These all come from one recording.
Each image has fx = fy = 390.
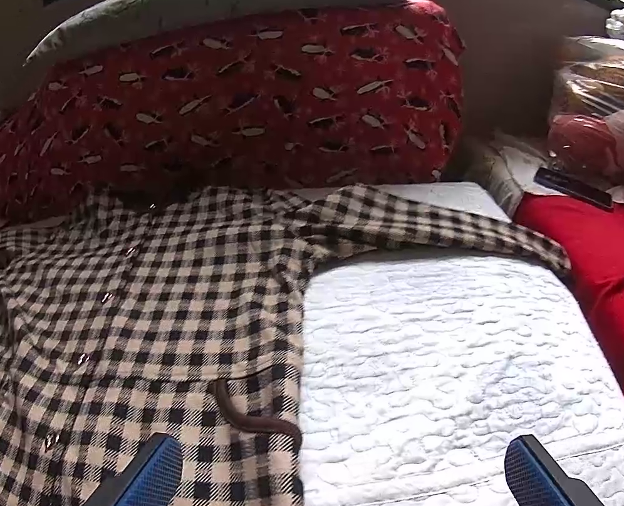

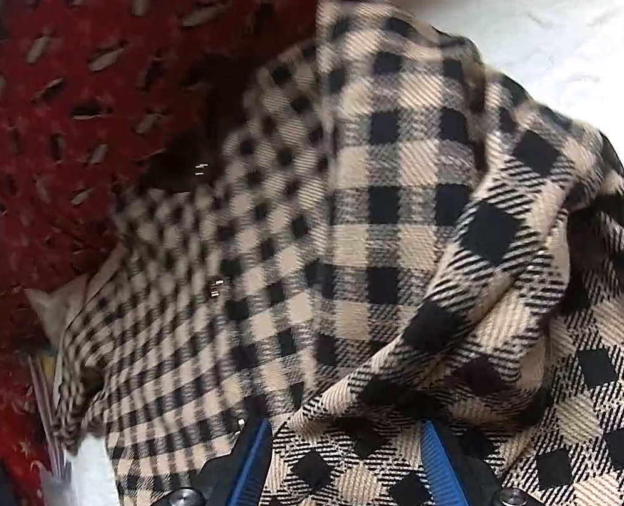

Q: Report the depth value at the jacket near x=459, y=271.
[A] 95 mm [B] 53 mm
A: [A]
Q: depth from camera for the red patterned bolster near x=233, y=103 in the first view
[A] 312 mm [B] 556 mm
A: [B]
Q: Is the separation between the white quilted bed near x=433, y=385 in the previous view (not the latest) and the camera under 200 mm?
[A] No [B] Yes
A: [A]
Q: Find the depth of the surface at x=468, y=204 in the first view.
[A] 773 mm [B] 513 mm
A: [B]
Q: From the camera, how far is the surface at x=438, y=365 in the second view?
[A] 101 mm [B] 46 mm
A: [A]
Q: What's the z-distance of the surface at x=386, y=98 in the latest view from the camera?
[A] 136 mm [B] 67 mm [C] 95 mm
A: [A]
